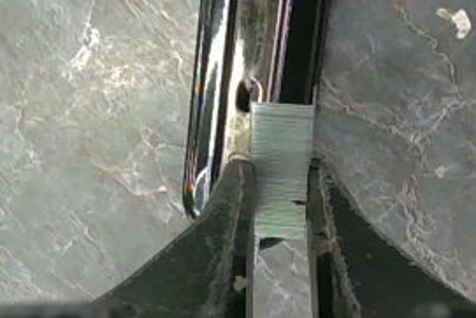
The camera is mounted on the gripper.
> How wide do my fingers need to spread to hold the grey staple strip at [281, 127]?
~1.1 centimeters.
